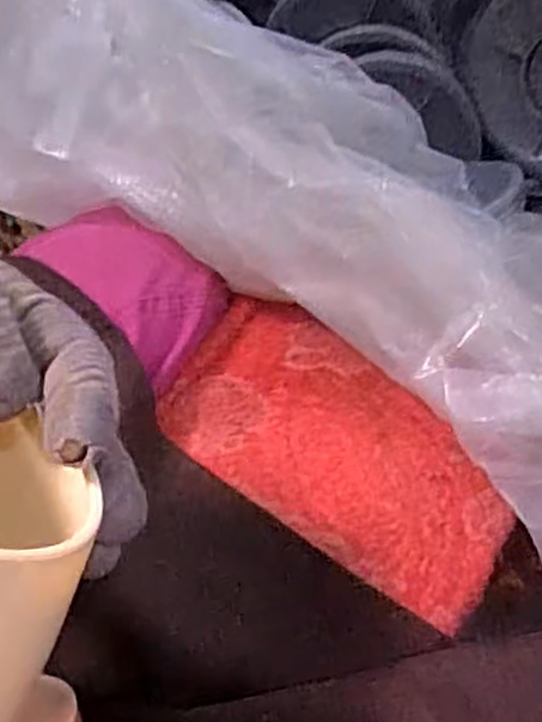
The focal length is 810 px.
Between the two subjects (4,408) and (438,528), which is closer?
(4,408)

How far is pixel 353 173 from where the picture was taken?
0.38 m

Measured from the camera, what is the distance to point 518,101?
567 millimetres

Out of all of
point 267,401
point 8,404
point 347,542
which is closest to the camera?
point 8,404

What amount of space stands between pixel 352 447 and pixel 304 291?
0.08 metres

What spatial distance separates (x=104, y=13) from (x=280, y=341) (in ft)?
0.72

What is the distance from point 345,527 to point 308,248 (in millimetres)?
135

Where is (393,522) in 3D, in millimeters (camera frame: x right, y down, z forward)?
(59, 79, 388)

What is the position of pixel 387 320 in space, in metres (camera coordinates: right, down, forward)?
(0.056, -0.019, 0.394)

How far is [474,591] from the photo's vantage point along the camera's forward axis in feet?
1.22

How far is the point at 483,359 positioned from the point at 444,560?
9.7 centimetres

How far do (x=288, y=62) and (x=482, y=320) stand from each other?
0.521 feet

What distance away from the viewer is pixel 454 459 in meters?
0.41

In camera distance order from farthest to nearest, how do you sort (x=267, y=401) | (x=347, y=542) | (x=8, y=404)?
(x=267, y=401) > (x=347, y=542) > (x=8, y=404)

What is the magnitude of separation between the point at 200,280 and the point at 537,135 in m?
0.29

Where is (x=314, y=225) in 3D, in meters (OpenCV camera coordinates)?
(0.020, -0.063, 0.387)

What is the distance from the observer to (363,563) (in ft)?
1.24

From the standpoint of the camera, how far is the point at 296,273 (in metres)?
0.40

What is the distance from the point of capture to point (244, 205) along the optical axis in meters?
0.39

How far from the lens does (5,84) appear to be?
527 mm

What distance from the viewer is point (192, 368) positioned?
430mm

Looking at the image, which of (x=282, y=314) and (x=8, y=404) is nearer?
(x=8, y=404)

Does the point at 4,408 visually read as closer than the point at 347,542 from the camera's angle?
Yes
